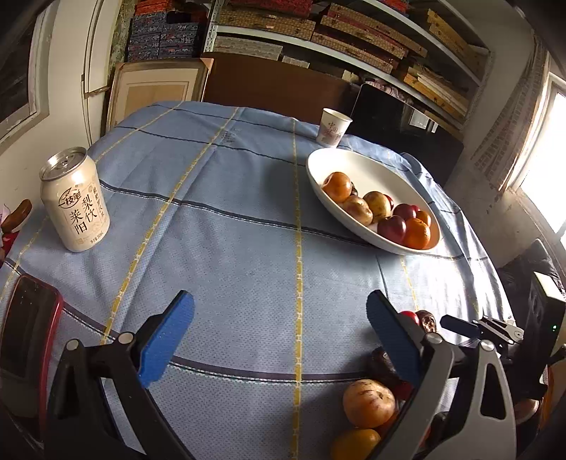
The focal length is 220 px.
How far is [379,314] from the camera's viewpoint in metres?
0.093

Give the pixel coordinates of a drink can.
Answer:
[75,199]

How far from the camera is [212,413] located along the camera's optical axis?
0.109 meters

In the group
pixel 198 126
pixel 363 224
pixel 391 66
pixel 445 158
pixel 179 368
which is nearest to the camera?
pixel 179 368

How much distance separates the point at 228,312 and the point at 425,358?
149mm

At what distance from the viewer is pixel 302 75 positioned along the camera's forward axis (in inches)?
39.50

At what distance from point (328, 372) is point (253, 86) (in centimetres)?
132.3

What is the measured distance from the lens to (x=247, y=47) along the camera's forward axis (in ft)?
2.967

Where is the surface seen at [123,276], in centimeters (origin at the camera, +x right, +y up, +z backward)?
(-14.2, -3.9, -15.7)

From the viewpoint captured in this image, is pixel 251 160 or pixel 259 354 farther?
pixel 251 160

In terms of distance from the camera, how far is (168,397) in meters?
0.106

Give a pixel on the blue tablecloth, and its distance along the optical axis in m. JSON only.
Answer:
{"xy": [248, 247], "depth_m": 0.220}

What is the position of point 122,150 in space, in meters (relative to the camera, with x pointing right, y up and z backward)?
(-0.257, 0.135, -0.268)

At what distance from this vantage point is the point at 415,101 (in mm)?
1128

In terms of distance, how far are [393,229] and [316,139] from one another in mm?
337

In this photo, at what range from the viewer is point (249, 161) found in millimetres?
335

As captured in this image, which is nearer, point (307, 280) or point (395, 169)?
point (307, 280)

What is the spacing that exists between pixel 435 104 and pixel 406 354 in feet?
5.655

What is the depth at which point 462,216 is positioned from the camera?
43.6 cm
